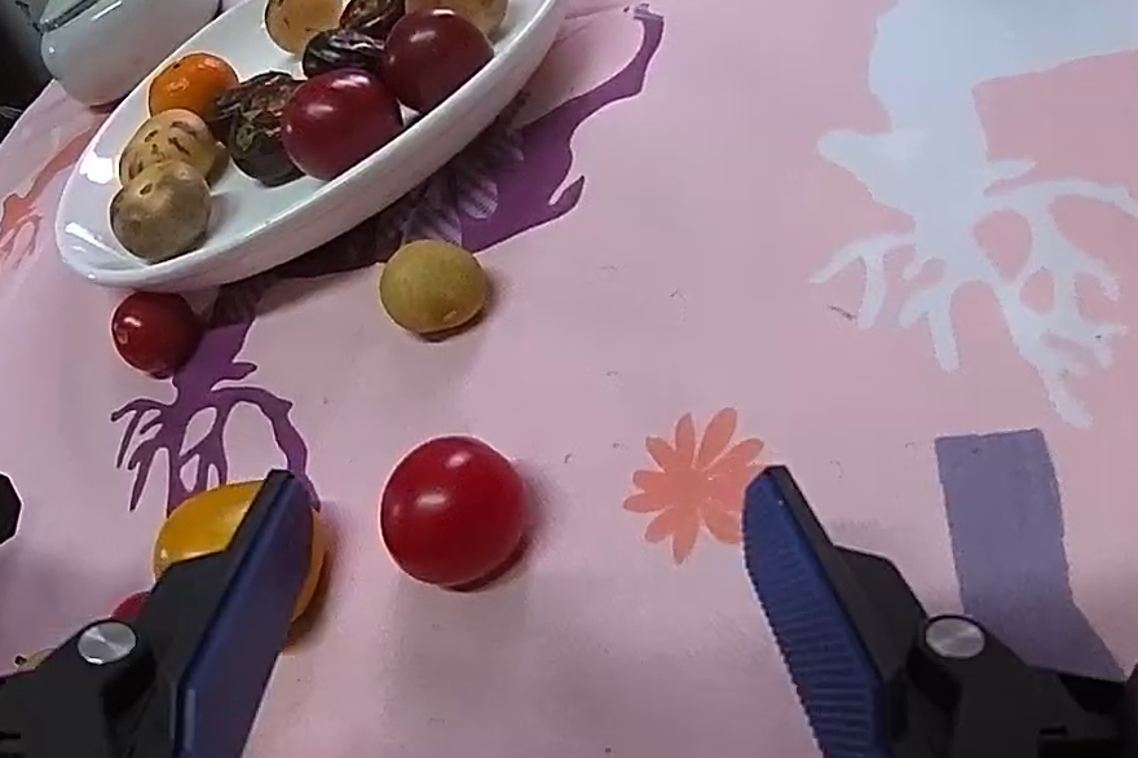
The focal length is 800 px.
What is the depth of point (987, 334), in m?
0.15
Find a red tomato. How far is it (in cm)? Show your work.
Pixel: (453, 511)
Edges: (453, 437), (453, 586)
Apparent span = 586 − 437 = 149 px
True span ≈ 3.1 cm
Depth = focal length × true span ÷ apparent span = 800 × 3.1 ÷ 149 = 16.6 cm
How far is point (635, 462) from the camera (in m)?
0.17
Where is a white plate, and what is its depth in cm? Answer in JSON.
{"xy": [259, 232], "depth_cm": 22.4}
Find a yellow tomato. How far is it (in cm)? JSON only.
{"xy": [202, 523], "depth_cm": 16.5}
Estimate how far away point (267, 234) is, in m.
0.23
